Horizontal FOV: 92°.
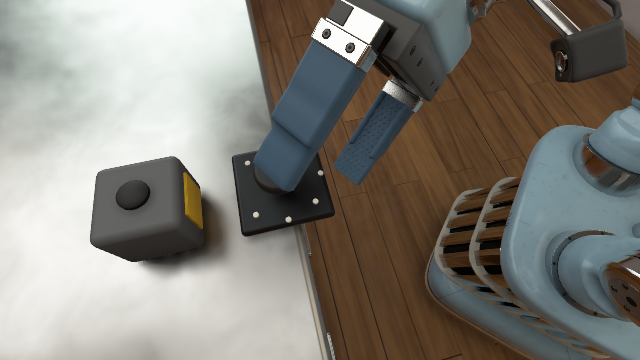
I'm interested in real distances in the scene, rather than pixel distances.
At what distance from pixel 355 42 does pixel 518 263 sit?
2.176 feet

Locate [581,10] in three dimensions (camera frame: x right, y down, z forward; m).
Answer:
(1.535, -0.995, 1.807)

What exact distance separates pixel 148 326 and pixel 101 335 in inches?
1.30

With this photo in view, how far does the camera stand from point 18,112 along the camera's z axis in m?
0.318

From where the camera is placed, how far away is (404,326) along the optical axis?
103.9cm

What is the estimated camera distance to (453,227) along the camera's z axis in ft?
3.261

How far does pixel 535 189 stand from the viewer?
0.698 meters

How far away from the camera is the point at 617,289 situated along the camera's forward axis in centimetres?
45.8

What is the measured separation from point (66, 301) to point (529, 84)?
1890mm

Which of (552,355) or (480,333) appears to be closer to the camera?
(552,355)

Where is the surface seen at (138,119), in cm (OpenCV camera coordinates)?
(-18.5, -6.2, 31.4)

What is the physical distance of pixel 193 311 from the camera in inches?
9.08

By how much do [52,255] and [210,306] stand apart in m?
0.140

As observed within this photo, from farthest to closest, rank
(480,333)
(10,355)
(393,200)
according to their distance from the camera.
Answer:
(393,200)
(480,333)
(10,355)

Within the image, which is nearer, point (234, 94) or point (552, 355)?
point (234, 94)

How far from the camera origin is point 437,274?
0.978 meters

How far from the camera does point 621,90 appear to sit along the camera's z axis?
4.991 ft

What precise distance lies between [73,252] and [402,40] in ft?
0.953

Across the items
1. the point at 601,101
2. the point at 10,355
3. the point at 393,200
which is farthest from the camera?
the point at 601,101

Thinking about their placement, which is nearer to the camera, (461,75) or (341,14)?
(341,14)

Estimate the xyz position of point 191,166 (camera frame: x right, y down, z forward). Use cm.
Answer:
(-12.0, -1.3, 28.8)

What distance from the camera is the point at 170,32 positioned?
0.375m

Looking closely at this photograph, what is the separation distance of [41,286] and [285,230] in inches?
7.58
